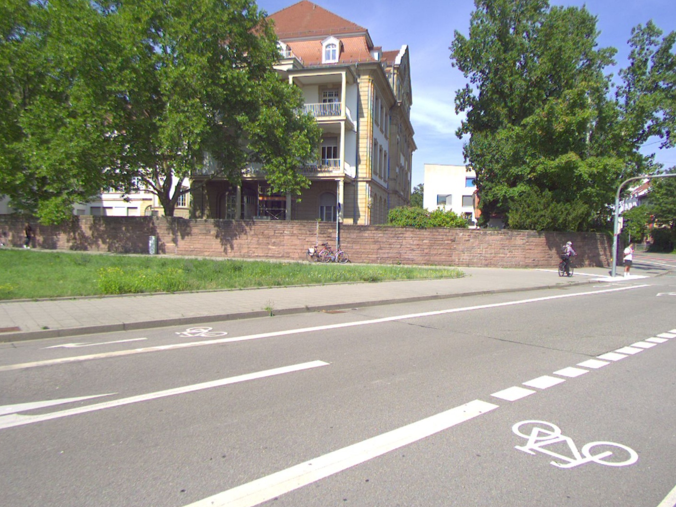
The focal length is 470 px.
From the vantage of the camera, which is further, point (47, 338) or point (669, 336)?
point (669, 336)

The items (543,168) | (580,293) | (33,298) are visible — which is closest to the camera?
(33,298)

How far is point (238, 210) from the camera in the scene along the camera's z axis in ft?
130

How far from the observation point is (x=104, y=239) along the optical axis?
3131cm

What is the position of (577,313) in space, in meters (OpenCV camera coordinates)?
(5.53, 1.34, 11.10)

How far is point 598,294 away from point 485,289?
3616 mm

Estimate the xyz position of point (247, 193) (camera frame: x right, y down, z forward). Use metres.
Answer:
(-7.64, -4.87, 39.90)

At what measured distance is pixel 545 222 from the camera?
29.8 meters

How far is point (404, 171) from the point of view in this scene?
60.0 metres

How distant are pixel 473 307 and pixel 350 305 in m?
3.06

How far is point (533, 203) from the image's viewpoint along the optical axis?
99.0ft

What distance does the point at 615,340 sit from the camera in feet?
26.2

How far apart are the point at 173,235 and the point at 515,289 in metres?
21.2

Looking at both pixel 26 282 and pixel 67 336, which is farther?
pixel 26 282

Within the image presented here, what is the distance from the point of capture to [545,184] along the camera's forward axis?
31618 mm

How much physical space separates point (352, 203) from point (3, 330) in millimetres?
33848

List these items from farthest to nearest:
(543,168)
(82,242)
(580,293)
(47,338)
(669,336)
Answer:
(82,242)
(543,168)
(580,293)
(669,336)
(47,338)

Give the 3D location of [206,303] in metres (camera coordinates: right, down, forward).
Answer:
(-2.88, 1.06, 10.35)

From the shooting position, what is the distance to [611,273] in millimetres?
26745

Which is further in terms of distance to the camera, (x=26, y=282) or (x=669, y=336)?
(x=26, y=282)

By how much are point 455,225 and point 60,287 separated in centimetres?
2229

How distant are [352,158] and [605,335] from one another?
1304 inches

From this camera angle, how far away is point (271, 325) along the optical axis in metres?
8.74
